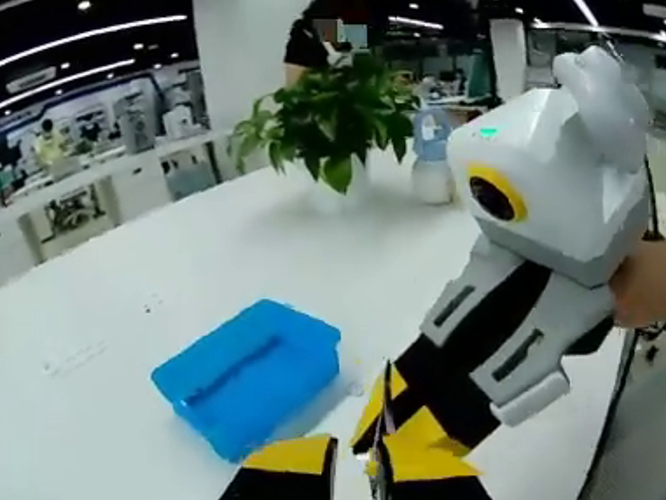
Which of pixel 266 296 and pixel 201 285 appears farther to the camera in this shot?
pixel 201 285

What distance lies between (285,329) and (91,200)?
184.06 inches

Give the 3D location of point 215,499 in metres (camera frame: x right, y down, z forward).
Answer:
(-0.103, 0.209, 0.249)

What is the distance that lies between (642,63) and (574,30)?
1188 millimetres

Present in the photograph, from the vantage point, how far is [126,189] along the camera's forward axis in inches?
91.39

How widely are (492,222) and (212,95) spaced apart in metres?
3.641

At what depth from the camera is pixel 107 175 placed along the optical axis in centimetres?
223.8

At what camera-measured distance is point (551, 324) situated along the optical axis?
0.412ft

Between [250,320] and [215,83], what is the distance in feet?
10.917

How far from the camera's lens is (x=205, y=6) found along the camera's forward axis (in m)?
2.761

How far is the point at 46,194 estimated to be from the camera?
2099mm

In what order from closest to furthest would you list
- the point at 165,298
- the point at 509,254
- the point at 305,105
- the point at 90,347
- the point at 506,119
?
the point at 506,119
the point at 509,254
the point at 90,347
the point at 165,298
the point at 305,105

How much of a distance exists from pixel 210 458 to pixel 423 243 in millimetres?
471

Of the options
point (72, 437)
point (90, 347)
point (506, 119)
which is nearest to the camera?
point (506, 119)

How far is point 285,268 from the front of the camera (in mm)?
602

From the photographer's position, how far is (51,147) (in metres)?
3.496

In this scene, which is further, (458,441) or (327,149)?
(327,149)

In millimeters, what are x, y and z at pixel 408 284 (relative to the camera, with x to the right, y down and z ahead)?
(106, 48, 513)

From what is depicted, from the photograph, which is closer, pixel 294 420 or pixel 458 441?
pixel 458 441

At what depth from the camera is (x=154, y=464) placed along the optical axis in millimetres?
281

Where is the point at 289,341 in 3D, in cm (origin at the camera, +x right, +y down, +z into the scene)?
(-5.3, 10.9, 42.8)

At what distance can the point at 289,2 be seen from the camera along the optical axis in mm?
2656

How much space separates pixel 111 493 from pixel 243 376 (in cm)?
20.0
